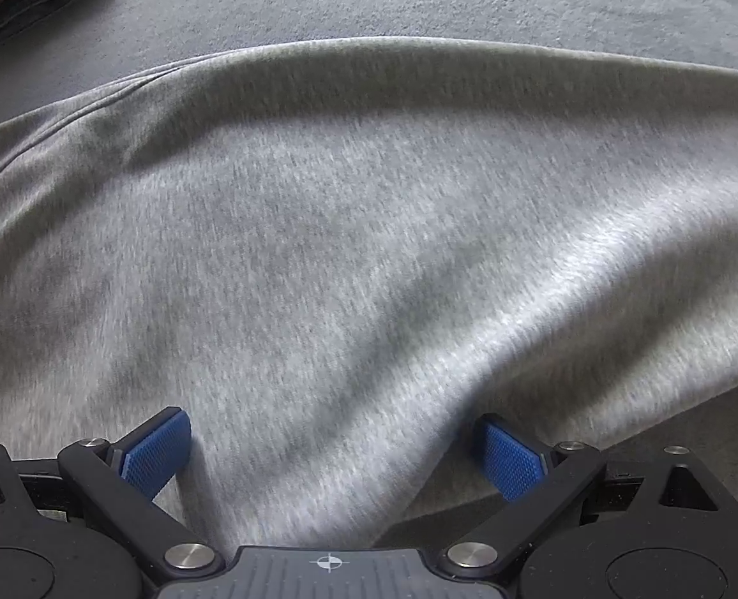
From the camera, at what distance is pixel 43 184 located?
0.179 metres

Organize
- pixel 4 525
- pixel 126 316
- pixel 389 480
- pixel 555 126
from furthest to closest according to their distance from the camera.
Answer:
pixel 555 126, pixel 126 316, pixel 389 480, pixel 4 525

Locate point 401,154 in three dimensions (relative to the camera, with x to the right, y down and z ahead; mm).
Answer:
(14, -60, 193)

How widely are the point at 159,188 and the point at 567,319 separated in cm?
16.9

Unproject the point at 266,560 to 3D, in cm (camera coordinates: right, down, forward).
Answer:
(-1.4, 3.8, 6.2)

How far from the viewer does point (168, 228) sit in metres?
0.179

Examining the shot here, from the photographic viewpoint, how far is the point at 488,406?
149 millimetres

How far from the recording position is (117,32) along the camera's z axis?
0.259 meters

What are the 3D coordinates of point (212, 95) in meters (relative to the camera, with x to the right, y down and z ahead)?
(-0.069, -0.094, 0.197)

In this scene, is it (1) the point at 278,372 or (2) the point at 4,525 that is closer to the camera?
(2) the point at 4,525

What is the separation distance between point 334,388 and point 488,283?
2.64 inches

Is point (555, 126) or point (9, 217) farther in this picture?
point (555, 126)

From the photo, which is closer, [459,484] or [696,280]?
[459,484]

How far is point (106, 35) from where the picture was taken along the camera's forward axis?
25.9cm

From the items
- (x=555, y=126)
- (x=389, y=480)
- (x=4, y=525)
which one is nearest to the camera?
(x=4, y=525)

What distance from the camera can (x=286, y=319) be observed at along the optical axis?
164 mm

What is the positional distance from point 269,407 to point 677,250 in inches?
6.89

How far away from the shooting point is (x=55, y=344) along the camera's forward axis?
165 millimetres

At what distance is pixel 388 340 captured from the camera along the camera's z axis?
0.517ft

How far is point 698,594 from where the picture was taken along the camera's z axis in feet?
0.153

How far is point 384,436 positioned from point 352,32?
226mm

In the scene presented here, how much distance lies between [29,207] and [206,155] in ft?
0.282

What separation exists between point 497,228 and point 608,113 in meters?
0.109
